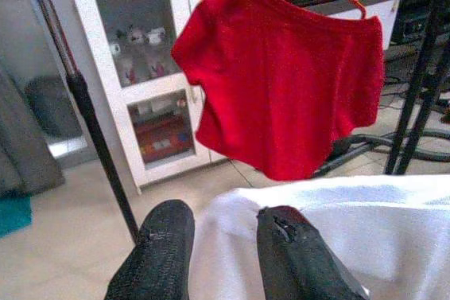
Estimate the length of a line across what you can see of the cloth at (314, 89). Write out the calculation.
True size ~ 35.1 cm
Endpoints: (203, 89), (380, 89)
Size in pixels = 380 - 203 = 177 px
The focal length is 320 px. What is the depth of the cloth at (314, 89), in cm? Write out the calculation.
Depth = focal length * true size / size in pixels = 320 * 35.1 / 177 = 63.5 cm
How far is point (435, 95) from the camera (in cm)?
66.6
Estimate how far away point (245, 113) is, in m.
0.739
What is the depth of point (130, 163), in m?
1.245
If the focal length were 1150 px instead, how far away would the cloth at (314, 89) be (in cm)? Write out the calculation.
Depth = focal length * true size / size in pixels = 1150 * 35.1 / 177 = 228.1 cm
